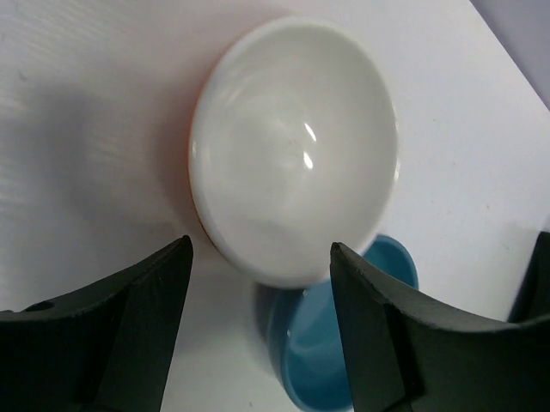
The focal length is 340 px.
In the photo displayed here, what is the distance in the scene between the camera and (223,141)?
0.580 feet

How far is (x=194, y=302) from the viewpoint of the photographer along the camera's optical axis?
0.618 feet

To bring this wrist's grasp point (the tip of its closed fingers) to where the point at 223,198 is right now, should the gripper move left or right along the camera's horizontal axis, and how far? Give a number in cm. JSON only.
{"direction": "left", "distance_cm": 2.1}

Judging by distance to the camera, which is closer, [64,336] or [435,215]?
[64,336]

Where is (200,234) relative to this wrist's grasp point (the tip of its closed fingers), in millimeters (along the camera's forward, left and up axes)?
(34, 34, 3)

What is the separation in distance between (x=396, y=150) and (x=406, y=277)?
0.325 feet

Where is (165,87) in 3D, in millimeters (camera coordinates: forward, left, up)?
(160, 52, 57)

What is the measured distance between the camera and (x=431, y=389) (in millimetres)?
59

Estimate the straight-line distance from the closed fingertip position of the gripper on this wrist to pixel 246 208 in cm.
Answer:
4.6

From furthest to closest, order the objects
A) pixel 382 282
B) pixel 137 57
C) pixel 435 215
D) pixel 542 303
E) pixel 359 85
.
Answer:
pixel 542 303
pixel 435 215
pixel 359 85
pixel 137 57
pixel 382 282

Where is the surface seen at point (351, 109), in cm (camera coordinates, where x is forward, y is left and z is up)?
(18.5, -4.3, 5.4)

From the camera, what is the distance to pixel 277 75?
6.88 inches

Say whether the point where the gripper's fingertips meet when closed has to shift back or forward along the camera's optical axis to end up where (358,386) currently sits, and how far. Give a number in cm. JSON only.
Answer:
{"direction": "back", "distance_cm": 5.0}

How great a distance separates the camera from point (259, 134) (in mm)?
189

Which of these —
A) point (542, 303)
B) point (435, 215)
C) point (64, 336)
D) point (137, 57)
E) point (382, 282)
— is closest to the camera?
point (64, 336)

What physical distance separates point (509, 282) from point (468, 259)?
12.7cm

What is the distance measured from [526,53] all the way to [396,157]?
0.883ft

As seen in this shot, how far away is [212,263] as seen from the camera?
7.49 inches

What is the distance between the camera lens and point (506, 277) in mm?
427

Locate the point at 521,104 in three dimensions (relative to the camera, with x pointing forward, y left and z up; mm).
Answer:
(366, -273, 115)

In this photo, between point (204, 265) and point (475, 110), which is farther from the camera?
point (475, 110)

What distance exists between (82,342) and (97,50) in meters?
0.13

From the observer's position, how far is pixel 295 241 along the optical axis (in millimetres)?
190

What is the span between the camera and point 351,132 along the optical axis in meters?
0.19

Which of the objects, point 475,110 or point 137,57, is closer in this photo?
point 137,57

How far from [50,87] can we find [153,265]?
3.52 inches

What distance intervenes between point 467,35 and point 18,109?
1.084ft
